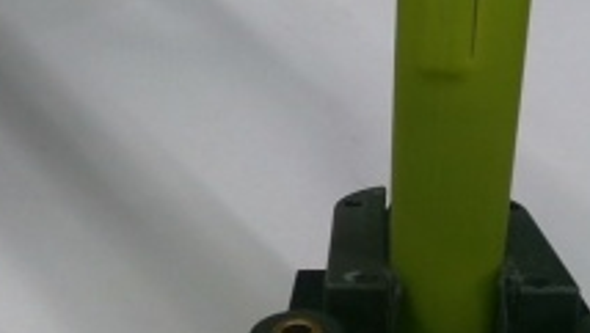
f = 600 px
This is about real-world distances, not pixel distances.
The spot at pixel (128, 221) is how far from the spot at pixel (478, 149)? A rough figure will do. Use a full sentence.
The 3D distance between the spot at pixel (478, 149) and the spot at pixel (128, 221) comes to 14 cm.

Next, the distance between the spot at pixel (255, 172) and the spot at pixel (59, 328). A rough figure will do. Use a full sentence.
The actual distance between the spot at pixel (255, 172) and the spot at pixel (59, 328) is close to 8 cm.

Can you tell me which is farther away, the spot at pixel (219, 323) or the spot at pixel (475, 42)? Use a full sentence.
Comparing the spot at pixel (219, 323) with the spot at pixel (475, 42), the object at greater depth is the spot at pixel (219, 323).

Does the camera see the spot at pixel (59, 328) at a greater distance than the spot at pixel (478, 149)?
yes

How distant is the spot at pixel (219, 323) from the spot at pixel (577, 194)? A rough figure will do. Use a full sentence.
The spot at pixel (577, 194) and the spot at pixel (219, 323) are 14 cm apart.

